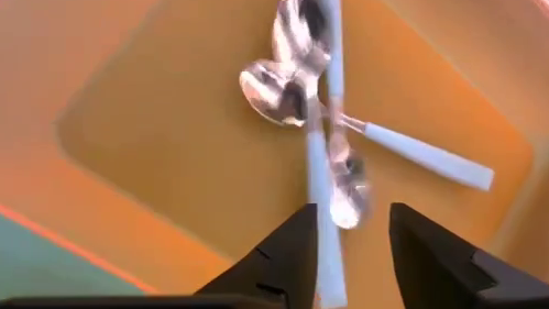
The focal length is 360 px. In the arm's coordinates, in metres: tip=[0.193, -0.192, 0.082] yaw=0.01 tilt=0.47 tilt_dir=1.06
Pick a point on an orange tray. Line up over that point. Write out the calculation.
Orange tray: pixel (143, 109)
Spot straight below the gripper: (307, 205)
Gap right in the image ≈ -0.082 m
Gap up in the image ≈ 0.048 m
Image right, in the arm's axes = (cos(yaw), sin(yaw)) = (cos(0.01), sin(0.01)) = (1.000, 0.010)
Image up, in the arm's axes = (-sin(yaw), cos(yaw)) = (-0.010, 1.000)
Move = gap right * image right + gap up * image up = -0.082 * (1.000, 0.010) + 0.048 * (-0.010, 1.000) = (-0.082, 0.047) m
New position = tip + move = (0.193, -0.192) + (-0.082, 0.047) = (0.111, -0.145) m
Distance to move = sqrt((-0.082)^2 + 0.047^2) = 0.095 m
Lined up before the move (within 0.02 m)? 0.095 >= 0.02, so no
